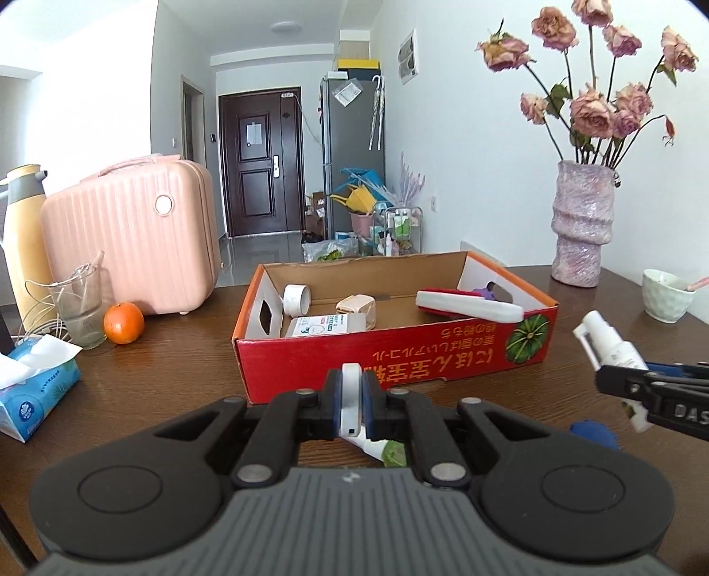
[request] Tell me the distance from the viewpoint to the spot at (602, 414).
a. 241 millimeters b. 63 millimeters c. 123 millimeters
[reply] a. 241 millimeters
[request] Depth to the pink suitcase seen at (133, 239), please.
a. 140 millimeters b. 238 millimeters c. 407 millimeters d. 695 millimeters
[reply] c. 407 millimeters
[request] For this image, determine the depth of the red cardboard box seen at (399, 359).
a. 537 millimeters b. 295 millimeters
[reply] b. 295 millimeters
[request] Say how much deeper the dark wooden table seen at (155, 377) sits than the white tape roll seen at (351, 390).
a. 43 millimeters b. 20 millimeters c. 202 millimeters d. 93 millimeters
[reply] c. 202 millimeters
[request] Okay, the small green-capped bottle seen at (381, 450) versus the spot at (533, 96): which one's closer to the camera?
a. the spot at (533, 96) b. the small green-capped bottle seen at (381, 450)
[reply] b. the small green-capped bottle seen at (381, 450)
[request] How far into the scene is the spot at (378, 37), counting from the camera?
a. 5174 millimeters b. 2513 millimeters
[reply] b. 2513 millimeters
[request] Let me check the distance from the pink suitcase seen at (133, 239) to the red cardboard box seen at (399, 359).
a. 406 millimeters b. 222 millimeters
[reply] a. 406 millimeters
